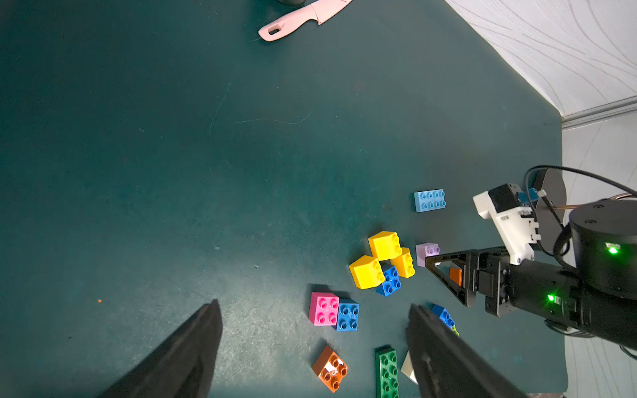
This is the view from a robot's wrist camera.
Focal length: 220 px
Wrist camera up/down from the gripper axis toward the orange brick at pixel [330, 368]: down
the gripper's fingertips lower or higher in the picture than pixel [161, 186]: lower
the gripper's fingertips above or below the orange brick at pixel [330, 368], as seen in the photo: above
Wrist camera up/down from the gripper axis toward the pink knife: up
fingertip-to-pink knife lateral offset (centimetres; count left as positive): 4.1
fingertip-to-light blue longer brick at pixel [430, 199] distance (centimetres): 34.7
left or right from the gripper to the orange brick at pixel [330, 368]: right
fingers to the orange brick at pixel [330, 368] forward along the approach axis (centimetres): 9.1
